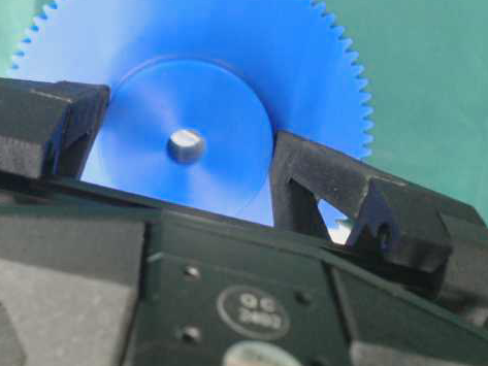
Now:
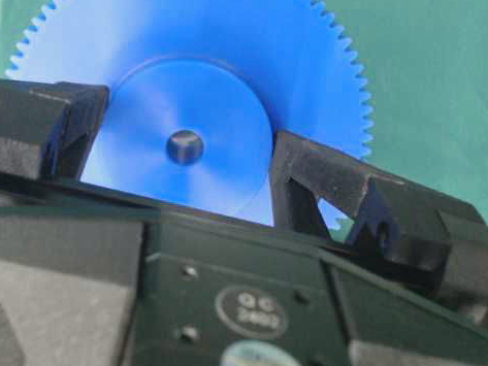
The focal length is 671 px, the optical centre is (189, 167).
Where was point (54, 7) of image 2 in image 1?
moved
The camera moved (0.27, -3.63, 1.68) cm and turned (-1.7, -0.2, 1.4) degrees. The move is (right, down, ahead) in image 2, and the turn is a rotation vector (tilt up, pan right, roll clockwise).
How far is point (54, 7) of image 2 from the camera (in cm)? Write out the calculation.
In image 1: it moved, so can't triangulate
Depth ≈ 17.6 cm
